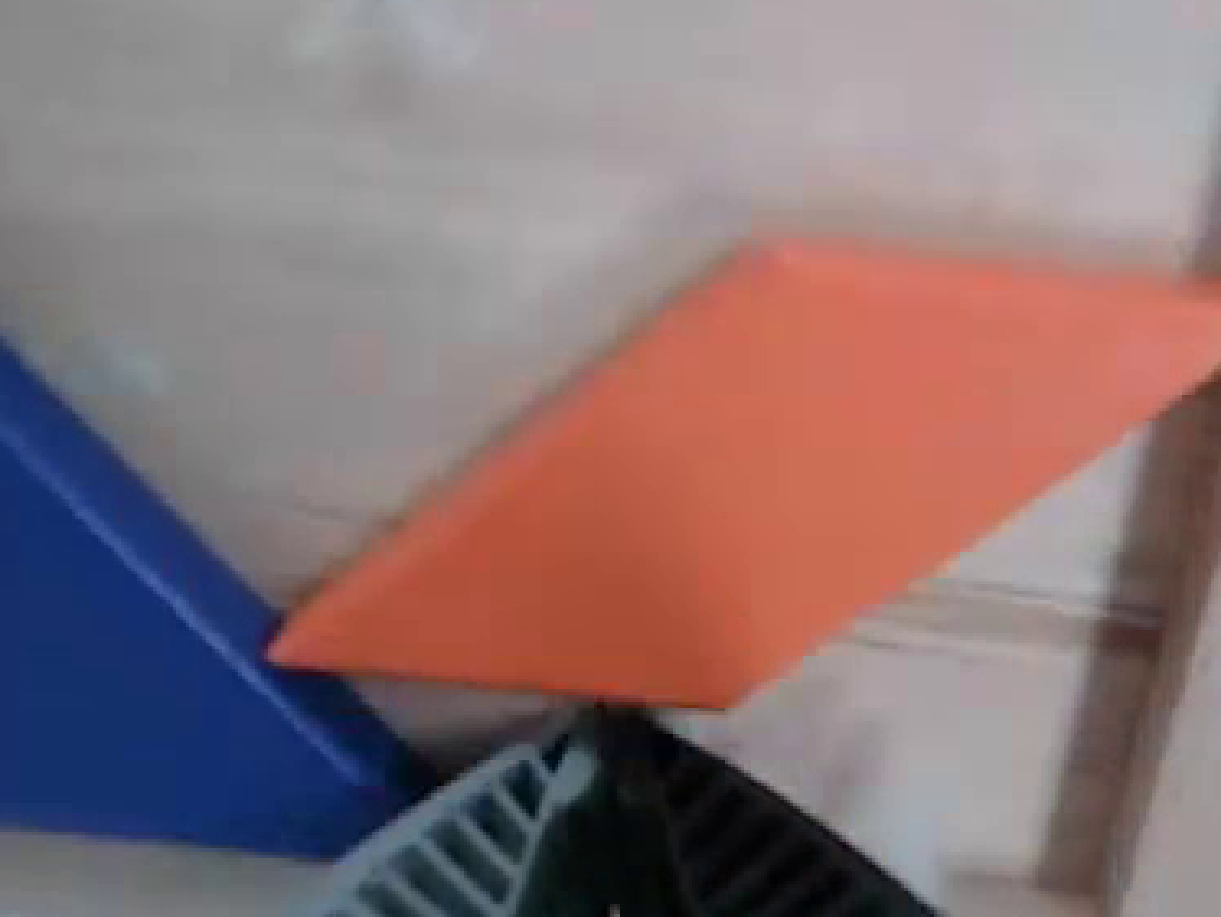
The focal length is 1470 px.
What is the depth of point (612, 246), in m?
0.107
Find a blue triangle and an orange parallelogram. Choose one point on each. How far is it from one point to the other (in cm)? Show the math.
Blue triangle: at (17, 602), depth ≈ 11.3 cm
Orange parallelogram: at (798, 468), depth ≈ 10.9 cm
Difference in the image plane ≈ 6.0 cm
Depth difference = 11.3 - 10.9 = 0.4 cm
Distance = √(difference in the image plane² + depth difference²) = √(6.0² + 0.4²) = 6.0 cm
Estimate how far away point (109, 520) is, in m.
0.111
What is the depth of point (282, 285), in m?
0.109
